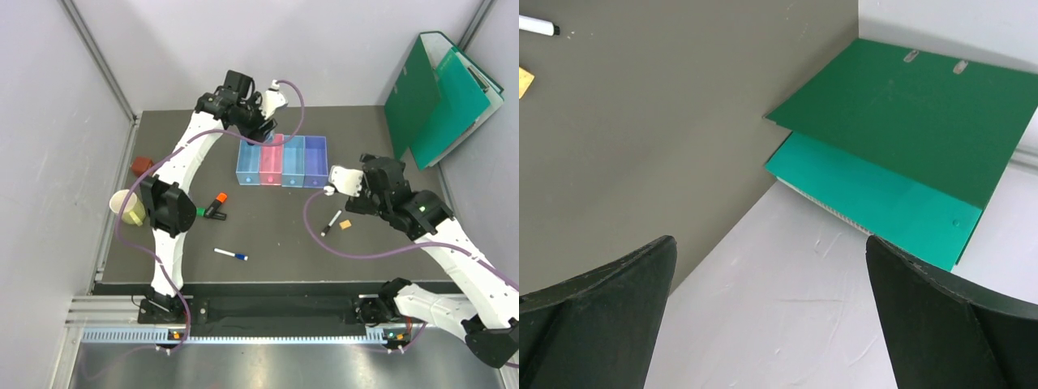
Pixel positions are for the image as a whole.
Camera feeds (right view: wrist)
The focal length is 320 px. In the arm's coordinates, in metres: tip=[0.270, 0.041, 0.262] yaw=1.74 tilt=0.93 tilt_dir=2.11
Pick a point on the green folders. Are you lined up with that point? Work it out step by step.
Green folders: at (908, 113)
Spot straight below the gripper: (553, 122)
Offset right in the picture ~ 0.367 m
Offset up in the picture ~ -0.042 m (measured parallel to the ground, though from here the point appears above the landing spot)
Picture right, in the arm's axes = (cos(yaw), sin(yaw)) = (cos(1.74), sin(1.74)) = (-0.168, 0.986)
Picture up, in the arm's axes = (-sin(yaw), cos(yaw)) = (-0.986, -0.168)
Move = offset right * picture right + offset up * picture up = 0.367 * (-0.168, 0.986) + (-0.042) * (-0.986, -0.168) = (-0.020, 0.369) m
Target = tip + move = (0.270, 0.041) + (-0.020, 0.369) = (0.250, 0.410) m
Length of the move = sqrt((-0.020)**2 + 0.369**2) = 0.370 m
Lined up (within 0.02 m)? 0.370 >= 0.02, so no
